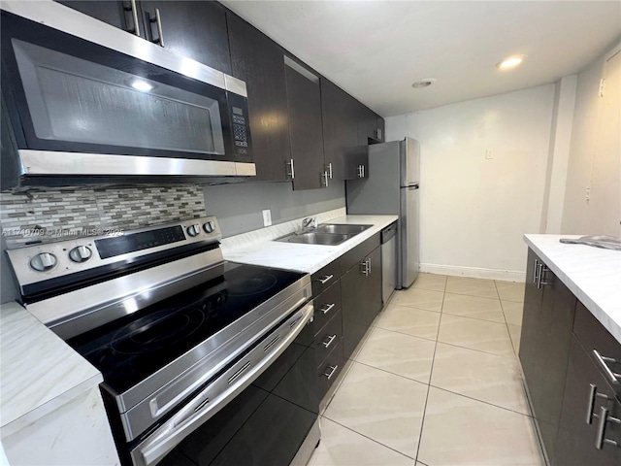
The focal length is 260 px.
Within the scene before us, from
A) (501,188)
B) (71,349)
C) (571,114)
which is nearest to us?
(71,349)

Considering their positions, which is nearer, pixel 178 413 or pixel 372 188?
pixel 178 413

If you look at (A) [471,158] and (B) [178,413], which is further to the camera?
(A) [471,158]

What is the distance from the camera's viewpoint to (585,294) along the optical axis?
79cm

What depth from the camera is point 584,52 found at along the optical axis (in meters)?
1.96

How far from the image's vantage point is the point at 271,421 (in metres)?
0.96

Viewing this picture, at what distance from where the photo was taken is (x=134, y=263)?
1025 mm

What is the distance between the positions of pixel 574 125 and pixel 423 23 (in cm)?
207

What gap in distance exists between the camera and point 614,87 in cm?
183

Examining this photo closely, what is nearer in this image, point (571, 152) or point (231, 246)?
point (231, 246)

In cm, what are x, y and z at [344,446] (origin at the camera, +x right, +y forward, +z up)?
(17, 131, -107)

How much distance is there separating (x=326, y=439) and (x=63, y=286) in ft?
4.47

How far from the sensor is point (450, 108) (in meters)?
3.14

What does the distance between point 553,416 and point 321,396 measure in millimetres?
997

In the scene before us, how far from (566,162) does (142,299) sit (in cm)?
366

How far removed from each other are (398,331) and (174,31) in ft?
7.86

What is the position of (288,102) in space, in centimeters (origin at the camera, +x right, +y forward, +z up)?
(-14, 163, 82)

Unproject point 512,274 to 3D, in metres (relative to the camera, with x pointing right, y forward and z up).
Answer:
(2.43, 3.13, -0.50)

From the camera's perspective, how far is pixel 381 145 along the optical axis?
286cm

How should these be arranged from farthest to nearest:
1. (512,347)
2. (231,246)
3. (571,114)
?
(571,114) > (512,347) > (231,246)

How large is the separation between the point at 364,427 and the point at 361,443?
9cm

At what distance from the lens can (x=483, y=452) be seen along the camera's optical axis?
1.23m

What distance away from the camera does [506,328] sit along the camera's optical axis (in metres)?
2.19
